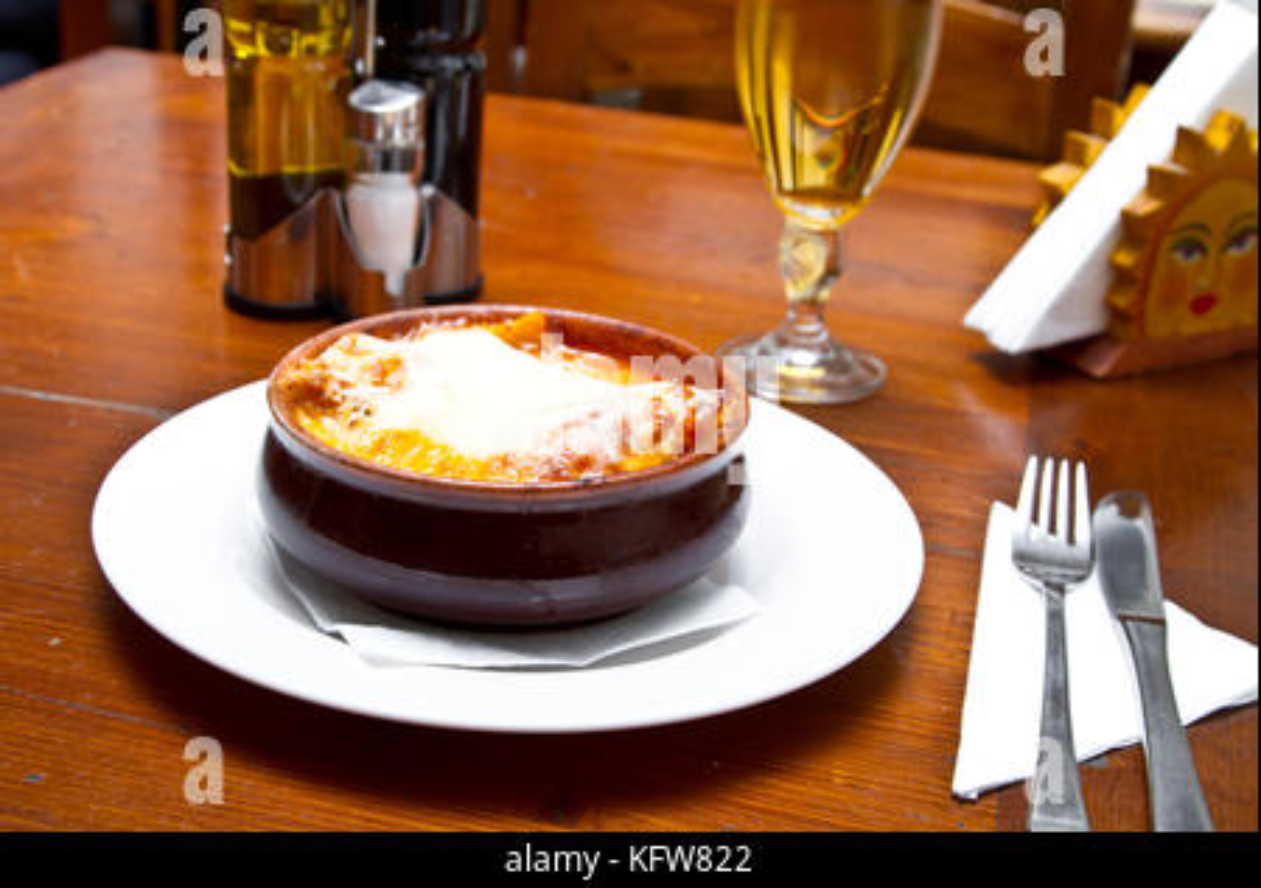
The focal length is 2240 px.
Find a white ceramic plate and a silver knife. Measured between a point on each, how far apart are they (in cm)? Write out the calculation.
White ceramic plate: at (267, 637), depth ≈ 66.4 cm
Silver knife: at (1150, 656), depth ≈ 70.8 cm
Difference across the image ≈ 27.2 cm
Depth difference = 70.8 - 66.4 = 4.4 cm
Distance = sqrt(difference across the image^2 + depth difference^2) = sqrt(27.2^2 + 4.4^2) = 27.6 cm
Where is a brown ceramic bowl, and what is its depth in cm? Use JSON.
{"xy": [500, 519], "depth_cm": 66.9}
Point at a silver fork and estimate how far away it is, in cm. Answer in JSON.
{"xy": [1055, 575], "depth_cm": 76.5}
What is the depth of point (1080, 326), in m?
1.00
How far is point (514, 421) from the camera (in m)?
0.69
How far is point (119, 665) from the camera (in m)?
0.69
